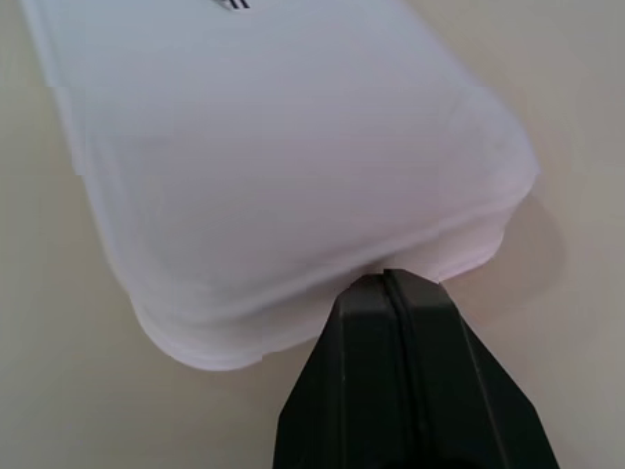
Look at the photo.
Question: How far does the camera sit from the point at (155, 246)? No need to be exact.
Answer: Around 8 centimetres.

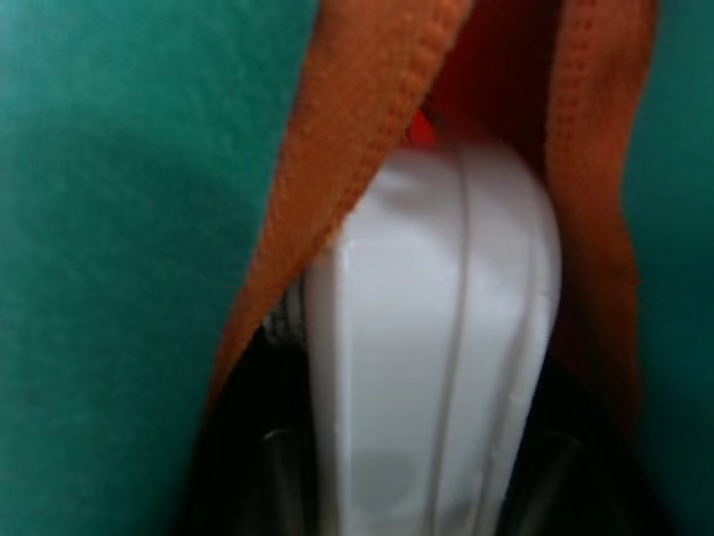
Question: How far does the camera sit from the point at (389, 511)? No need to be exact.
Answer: Around 6 centimetres.

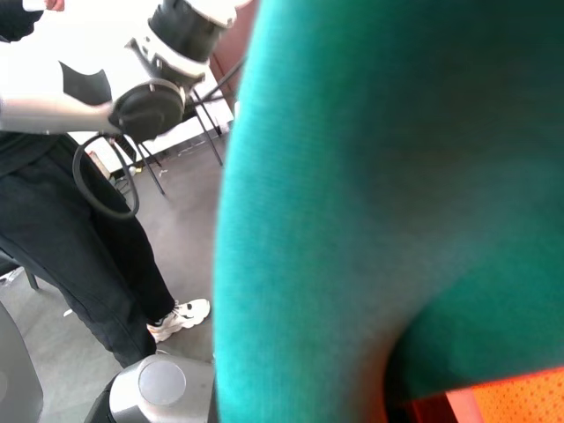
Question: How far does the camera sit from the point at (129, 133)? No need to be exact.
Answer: Around 30 centimetres.

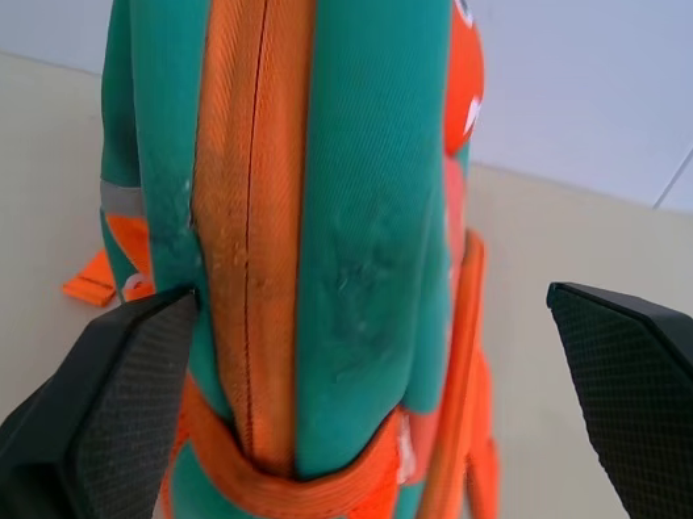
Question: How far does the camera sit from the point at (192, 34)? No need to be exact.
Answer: Around 10 centimetres.

